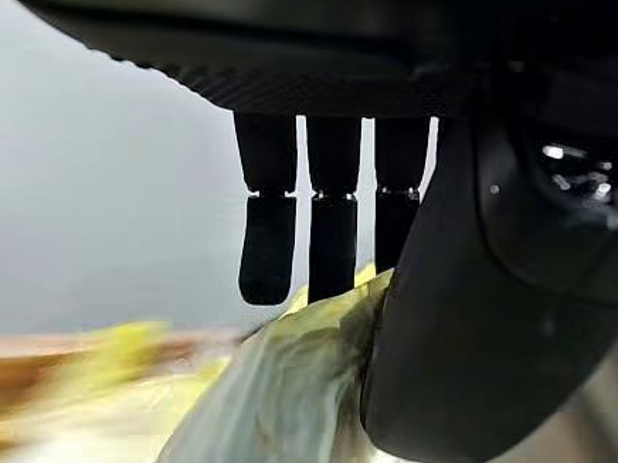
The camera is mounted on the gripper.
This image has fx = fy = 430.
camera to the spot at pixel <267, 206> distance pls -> 15.8 centimetres
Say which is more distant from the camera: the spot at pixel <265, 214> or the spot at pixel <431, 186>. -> the spot at pixel <265, 214>
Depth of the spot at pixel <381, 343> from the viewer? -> 8.0 centimetres
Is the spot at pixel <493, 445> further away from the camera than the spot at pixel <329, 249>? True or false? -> false
